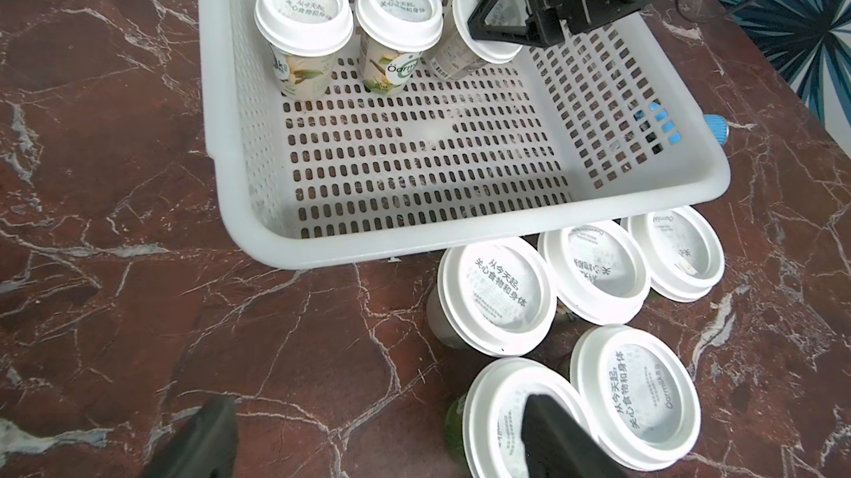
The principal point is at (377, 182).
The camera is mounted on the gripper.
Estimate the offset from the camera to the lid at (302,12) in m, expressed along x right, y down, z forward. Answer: (-0.058, -0.124, 0.308)
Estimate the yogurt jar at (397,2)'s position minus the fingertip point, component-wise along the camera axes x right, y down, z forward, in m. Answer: (0.016, -0.191, 0.233)
